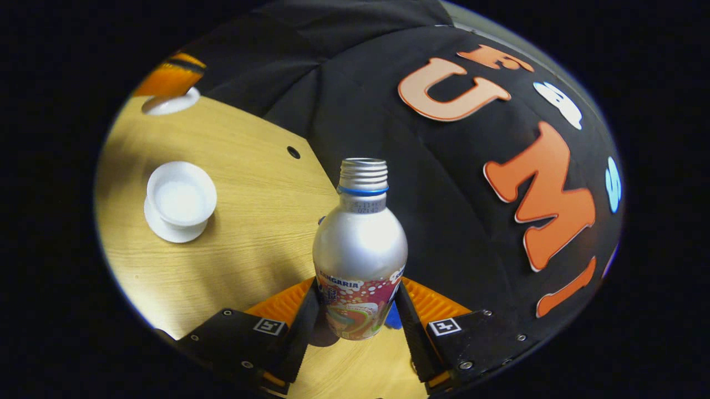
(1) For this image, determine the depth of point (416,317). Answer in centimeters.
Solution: I'd estimate 7.7 cm.
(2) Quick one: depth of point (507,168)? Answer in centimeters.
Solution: Its depth is about 25.7 cm.
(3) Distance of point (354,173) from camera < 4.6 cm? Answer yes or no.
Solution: no
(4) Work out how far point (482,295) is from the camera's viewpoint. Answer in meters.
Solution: Approximately 0.283 m.
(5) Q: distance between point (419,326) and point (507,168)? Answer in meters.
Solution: roughly 0.365 m
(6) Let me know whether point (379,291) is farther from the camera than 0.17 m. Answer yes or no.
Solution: no
